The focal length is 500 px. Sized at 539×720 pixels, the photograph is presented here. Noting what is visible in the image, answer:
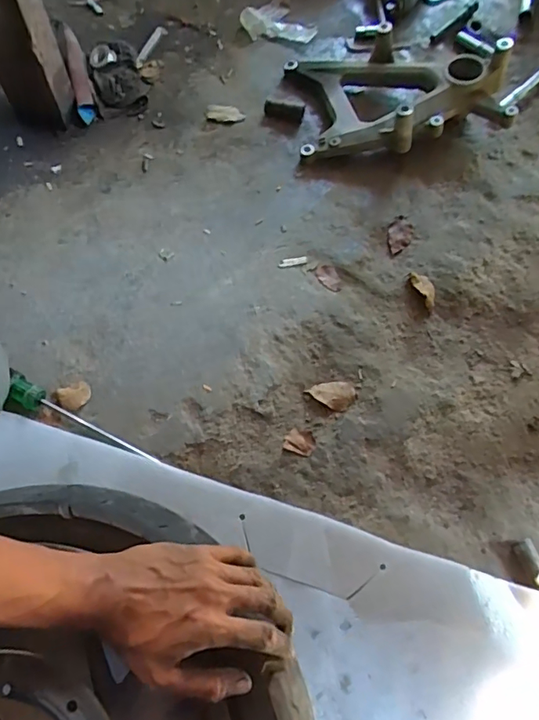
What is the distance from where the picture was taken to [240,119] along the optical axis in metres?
0.820

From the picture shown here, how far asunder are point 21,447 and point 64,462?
5.5 cm

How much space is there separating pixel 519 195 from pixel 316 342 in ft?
1.358

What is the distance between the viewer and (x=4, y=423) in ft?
1.951

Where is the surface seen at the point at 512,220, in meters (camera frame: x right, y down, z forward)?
(0.366, -0.209, 0.755)

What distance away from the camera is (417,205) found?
75.9cm

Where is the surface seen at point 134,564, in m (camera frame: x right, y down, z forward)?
(-0.110, 0.166, 0.409)

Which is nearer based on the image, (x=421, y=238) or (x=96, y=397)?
(x=96, y=397)

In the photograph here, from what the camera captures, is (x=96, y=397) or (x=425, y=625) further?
(x=96, y=397)

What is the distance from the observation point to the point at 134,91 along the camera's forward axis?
0.835m

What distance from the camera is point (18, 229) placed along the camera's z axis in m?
0.730

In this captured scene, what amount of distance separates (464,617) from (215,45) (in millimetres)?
952

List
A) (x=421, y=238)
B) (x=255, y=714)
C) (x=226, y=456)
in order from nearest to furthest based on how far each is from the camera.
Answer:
(x=255, y=714)
(x=226, y=456)
(x=421, y=238)

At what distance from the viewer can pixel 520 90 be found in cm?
85.6

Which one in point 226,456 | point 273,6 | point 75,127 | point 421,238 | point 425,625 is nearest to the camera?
point 425,625

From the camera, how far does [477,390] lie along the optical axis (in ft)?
2.166

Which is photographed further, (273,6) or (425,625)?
(273,6)

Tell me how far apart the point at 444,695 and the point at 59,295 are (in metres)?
0.650

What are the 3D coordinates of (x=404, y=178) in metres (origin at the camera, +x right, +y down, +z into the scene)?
(0.214, -0.287, 0.794)

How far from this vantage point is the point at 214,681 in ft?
1.234

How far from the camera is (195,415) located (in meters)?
0.616

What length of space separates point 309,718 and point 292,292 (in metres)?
0.479

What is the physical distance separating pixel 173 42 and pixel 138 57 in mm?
80
